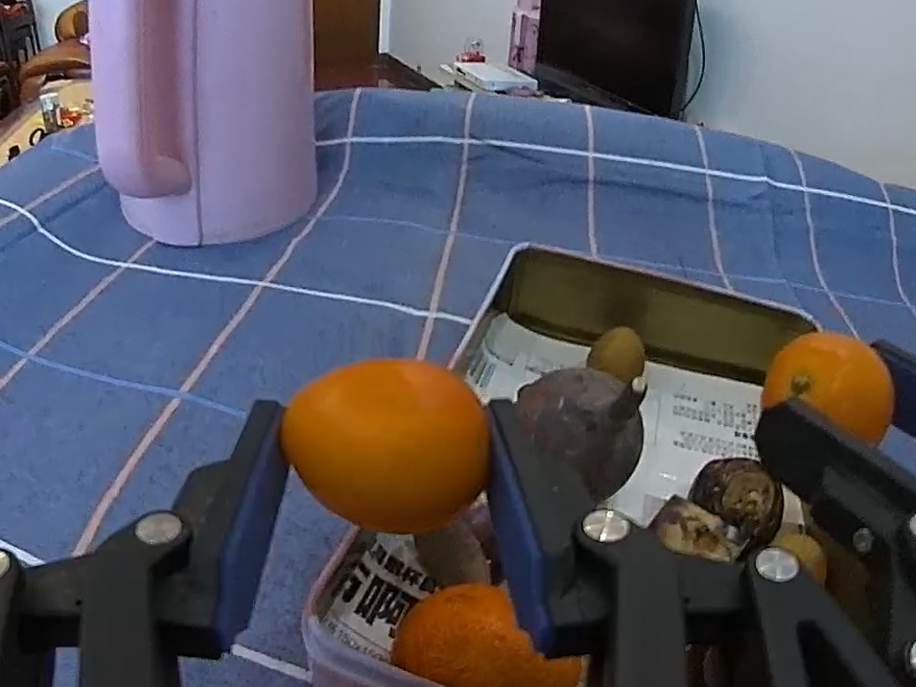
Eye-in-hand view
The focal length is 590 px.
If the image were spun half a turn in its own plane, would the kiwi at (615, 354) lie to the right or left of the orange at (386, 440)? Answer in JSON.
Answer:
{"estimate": "left"}
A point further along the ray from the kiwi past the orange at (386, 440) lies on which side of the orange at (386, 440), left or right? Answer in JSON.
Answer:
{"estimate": "left"}
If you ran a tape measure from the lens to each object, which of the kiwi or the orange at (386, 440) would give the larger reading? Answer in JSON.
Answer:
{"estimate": "the kiwi"}
